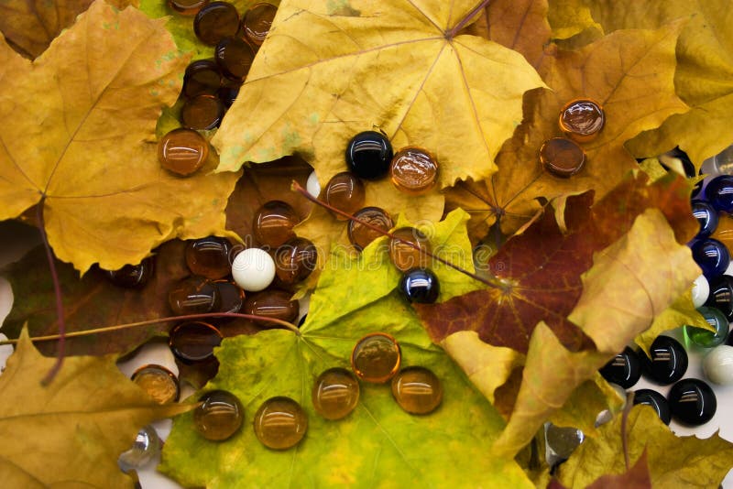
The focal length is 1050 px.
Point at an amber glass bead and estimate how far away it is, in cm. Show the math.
Pixel: (280, 423)
Opposite edges: (256, 435), (304, 411)
Size in pixels = √((304 − 256)² + (435 − 411)²) = 54 px
True size ≈ 1.8 cm
Distance from the camera = focal length × true size / size in pixels = 1050 × 1.8 / 54 = 35.0 cm
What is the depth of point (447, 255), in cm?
35.5
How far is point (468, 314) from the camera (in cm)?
35.0
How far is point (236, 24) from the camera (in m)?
0.388
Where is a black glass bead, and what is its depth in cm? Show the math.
Pixel: (369, 155)
Opposite edges: (365, 131), (374, 179)
Size in pixels = √((374 − 365)² + (179 − 131)²) = 49 px
True size ≈ 1.7 cm
Distance from the camera = focal length × true size / size in pixels = 1050 × 1.7 / 49 = 36.4 cm
